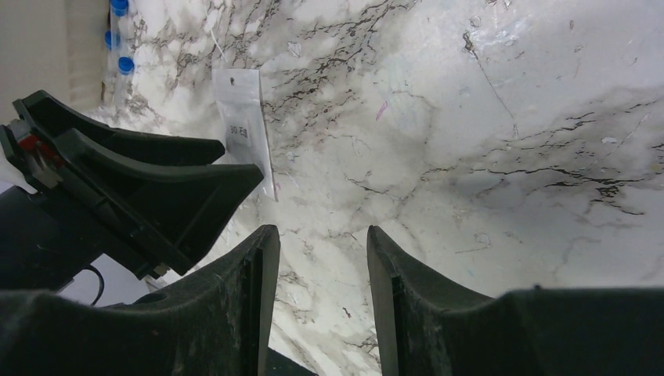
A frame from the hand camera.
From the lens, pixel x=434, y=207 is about 16.6cm away.
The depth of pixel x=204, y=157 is 26.9cm.
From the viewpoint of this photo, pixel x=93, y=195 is 16.6cm away.
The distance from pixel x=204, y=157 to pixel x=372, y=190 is 14.9cm.
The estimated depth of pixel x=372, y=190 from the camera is 19.0cm.
